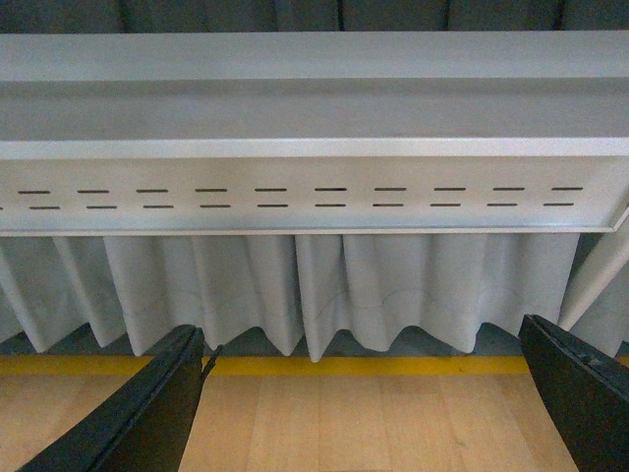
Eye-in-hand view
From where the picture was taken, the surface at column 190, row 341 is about 9.1 cm away.
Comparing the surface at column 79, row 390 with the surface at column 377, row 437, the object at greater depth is the surface at column 79, row 390.
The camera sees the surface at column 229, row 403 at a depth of 74.2 cm.
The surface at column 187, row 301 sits 75.1 cm from the camera.
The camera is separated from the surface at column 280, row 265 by 69.6 cm.
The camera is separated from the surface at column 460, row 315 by 70.4 cm.
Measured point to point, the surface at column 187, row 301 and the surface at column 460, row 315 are 51.0 cm apart.
